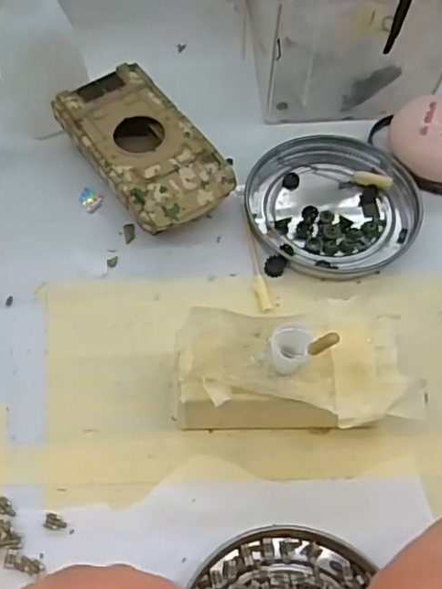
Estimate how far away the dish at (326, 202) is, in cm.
28.6
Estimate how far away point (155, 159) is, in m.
0.284
